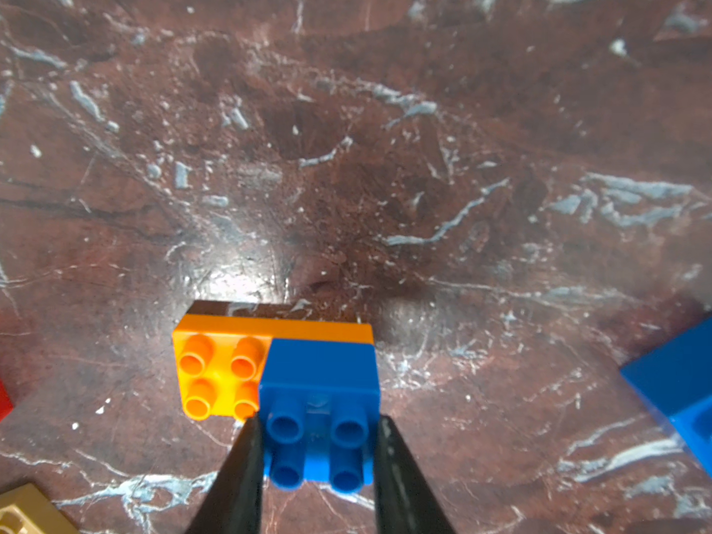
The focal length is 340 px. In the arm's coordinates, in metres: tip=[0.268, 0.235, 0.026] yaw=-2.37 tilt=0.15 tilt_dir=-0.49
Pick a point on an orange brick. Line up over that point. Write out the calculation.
Orange brick: pixel (216, 376)
Going straight down, the gripper lands at: (318, 432)
Offset right in the picture ~ -0.033 m
Offset up in the picture ~ 0.004 m
Picture right, in the arm's axes = (cos(yaw), sin(yaw)) = (cos(-2.37), sin(-2.37)) = (-0.717, -0.697)
Picture up, in the arm's axes = (-sin(yaw), cos(yaw)) = (0.697, -0.717)
Move = offset right * picture right + offset up * picture up = -0.033 * (-0.717, -0.697) + 0.004 * (0.697, -0.717) = (0.026, 0.020) m
New position = tip + move = (0.268, 0.235) + (0.026, 0.020) = (0.294, 0.255) m
Distance to move = sqrt(0.026**2 + 0.020**2) = 0.033 m
Lined up already (within 0.02 m)? 0.033 >= 0.02, so no
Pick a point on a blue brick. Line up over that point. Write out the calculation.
Blue brick: pixel (319, 388)
Going straight down, the gripper lands at: (318, 432)
Offset right in the picture ~ 0.000 m
Offset up in the picture ~ 0.019 m
Picture right, in the arm's axes = (cos(yaw), sin(yaw)) = (cos(-2.37), sin(-2.37)) = (-0.717, -0.697)
Picture up, in the arm's axes = (-sin(yaw), cos(yaw)) = (0.697, -0.717)
Move = offset right * picture right + offset up * picture up = 0.000 * (-0.717, -0.697) + 0.019 * (0.697, -0.717) = (0.013, -0.014) m
New position = tip + move = (0.268, 0.235) + (0.013, -0.014) = (0.281, 0.221) m
Distance to move = sqrt(0.013**2 + (-0.014)**2) = 0.019 m
Lined up already (within 0.02 m)? 0.019 < 0.02, so yes
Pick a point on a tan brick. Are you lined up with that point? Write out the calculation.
Tan brick: pixel (16, 519)
Going straight down, the gripper lands at: (318, 432)
Offset right in the picture ~ -0.130 m
Offset up in the picture ~ -0.075 m
Picture right, in the arm's axes = (cos(yaw), sin(yaw)) = (cos(-2.37), sin(-2.37)) = (-0.717, -0.697)
Picture up, in the arm's axes = (-sin(yaw), cos(yaw)) = (0.697, -0.717)
Move = offset right * picture right + offset up * picture up = -0.130 * (-0.717, -0.697) + (-0.075) * (0.697, -0.717) = (0.041, 0.144) m
New position = tip + move = (0.268, 0.235) + (0.041, 0.144) = (0.309, 0.379) m
Distance to move = sqrt(0.041**2 + 0.144**2) = 0.150 m
Lined up (within 0.02 m)? 0.150 >= 0.02, so no
